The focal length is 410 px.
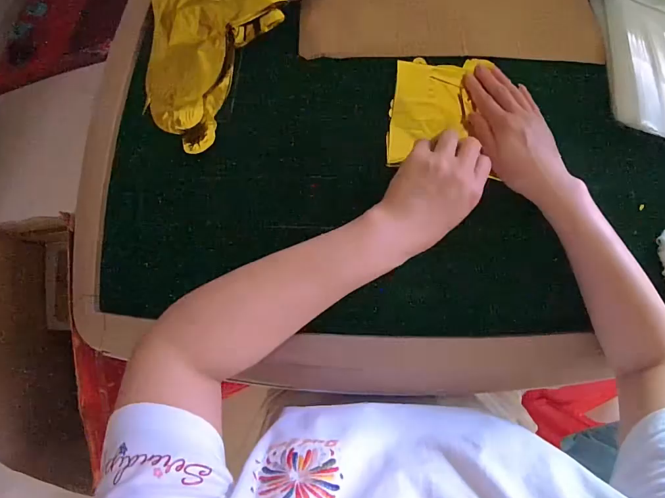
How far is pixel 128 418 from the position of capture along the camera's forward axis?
217 mm

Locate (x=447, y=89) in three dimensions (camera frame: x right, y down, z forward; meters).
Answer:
(0.122, -0.173, 0.400)

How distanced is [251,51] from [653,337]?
526 mm

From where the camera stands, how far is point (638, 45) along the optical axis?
1.150ft

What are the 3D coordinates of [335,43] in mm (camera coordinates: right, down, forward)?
(-2, -231, 415)

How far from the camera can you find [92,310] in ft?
1.378

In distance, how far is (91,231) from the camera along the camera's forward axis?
42.6 centimetres

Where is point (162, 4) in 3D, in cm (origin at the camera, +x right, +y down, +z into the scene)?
(-22.9, -30.4, 41.4)

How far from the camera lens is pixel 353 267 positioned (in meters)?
0.319

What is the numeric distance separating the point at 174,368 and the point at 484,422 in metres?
0.256

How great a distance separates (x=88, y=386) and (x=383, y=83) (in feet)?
1.664

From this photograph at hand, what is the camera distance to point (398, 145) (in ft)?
1.282

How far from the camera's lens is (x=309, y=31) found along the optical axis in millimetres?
421

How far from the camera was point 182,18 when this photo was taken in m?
0.411

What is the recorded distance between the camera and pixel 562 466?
0.786 feet
